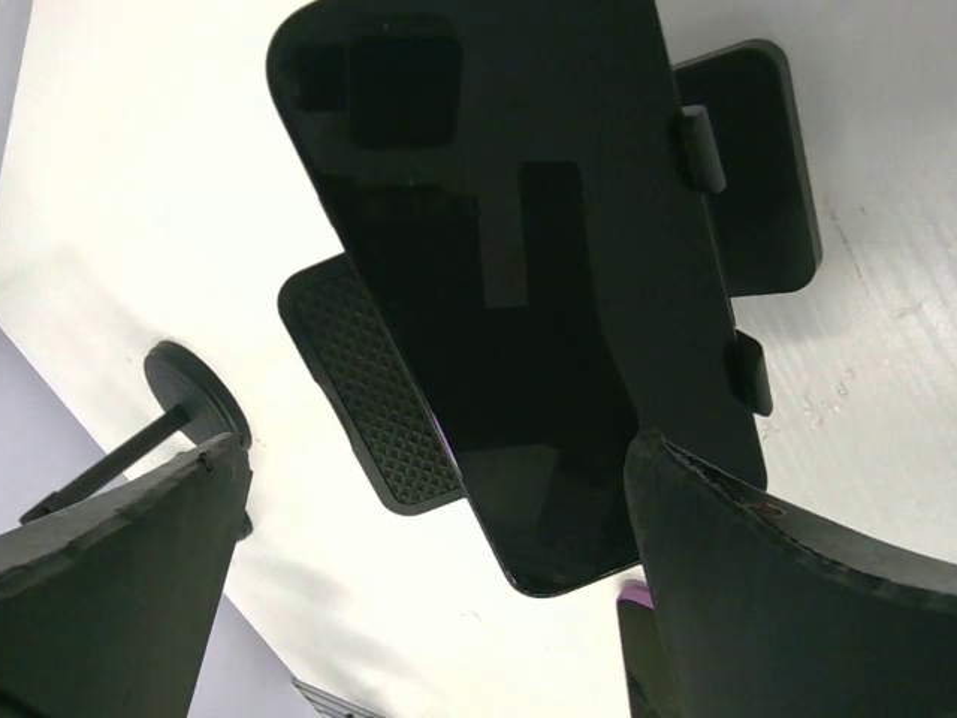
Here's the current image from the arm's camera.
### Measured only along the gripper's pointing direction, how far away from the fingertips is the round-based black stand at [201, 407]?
Still 213 mm.

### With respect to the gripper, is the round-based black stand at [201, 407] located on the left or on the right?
Left, no doubt.

